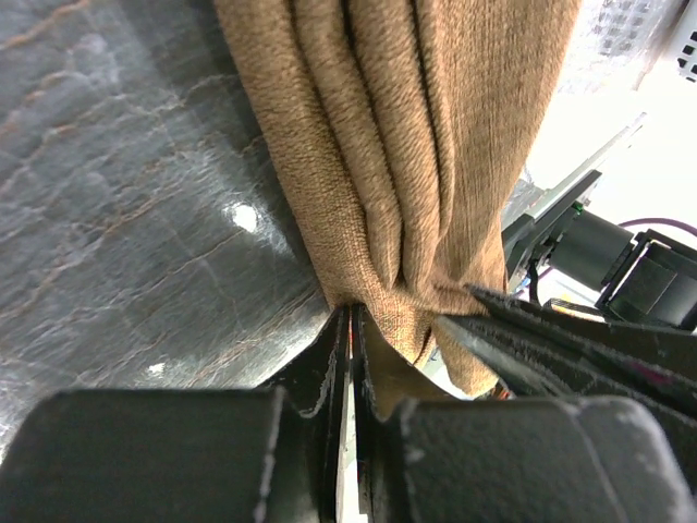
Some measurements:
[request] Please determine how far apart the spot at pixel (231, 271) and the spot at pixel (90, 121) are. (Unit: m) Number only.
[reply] 0.047
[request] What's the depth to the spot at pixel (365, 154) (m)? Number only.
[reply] 0.088
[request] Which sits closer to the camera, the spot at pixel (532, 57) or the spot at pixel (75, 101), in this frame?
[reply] spot at pixel (75, 101)
